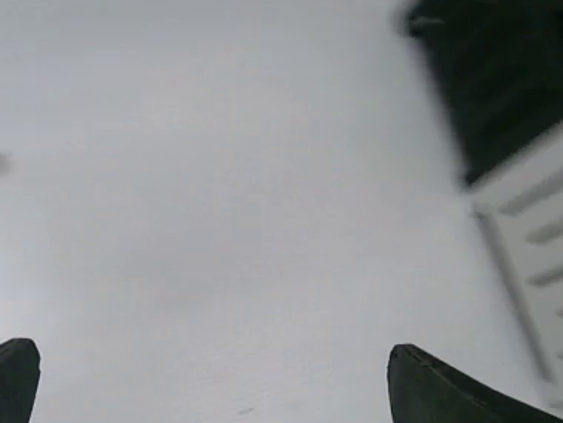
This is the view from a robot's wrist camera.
Query: i need the depth for the boxes near (520, 63)
In cm, please. Roughly is fine. Don't use digits.
Result: Forty-two centimetres
Query: Lateral offset direction of the boxes near (520, 63) relative to the TCP: left or right?
Result: Right
